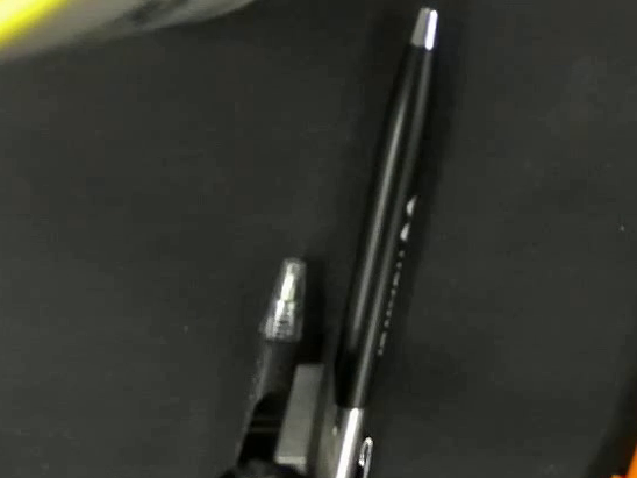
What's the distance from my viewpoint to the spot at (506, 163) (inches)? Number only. 5.9
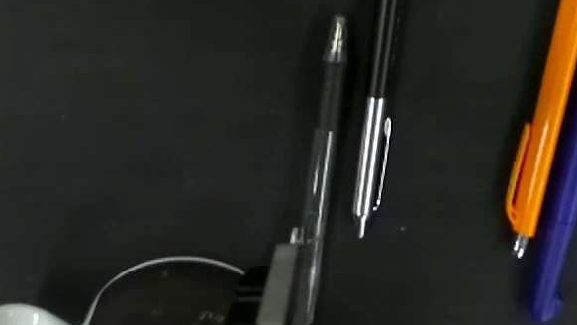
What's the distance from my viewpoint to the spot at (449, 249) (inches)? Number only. 11.0
